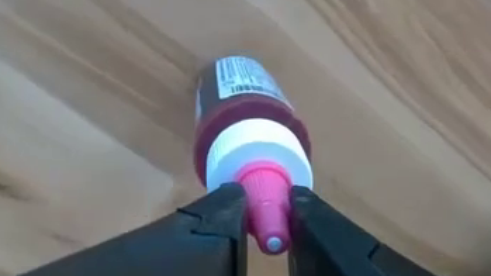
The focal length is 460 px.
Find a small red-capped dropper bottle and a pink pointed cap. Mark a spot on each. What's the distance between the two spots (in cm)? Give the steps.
Small red-capped dropper bottle: pixel (251, 145), depth ≈ 11.1 cm
Pink pointed cap: pixel (263, 176), depth ≈ 10.6 cm
Gap in the image plane ≈ 0.7 cm
Depth gap = 11.1 - 10.6 = 0.5 cm
Distance = sqrt(gap in the image plane^2 + depth gap^2) = sqrt(0.7^2 + 0.5^2) = 0.9 cm
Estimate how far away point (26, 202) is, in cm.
21.4
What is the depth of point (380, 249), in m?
0.073
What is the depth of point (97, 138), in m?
0.209
